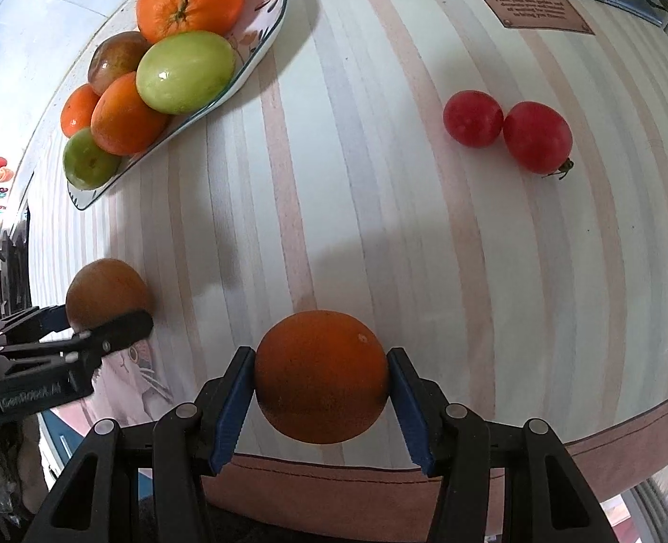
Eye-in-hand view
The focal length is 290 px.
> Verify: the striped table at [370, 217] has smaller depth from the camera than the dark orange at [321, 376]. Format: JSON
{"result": false}
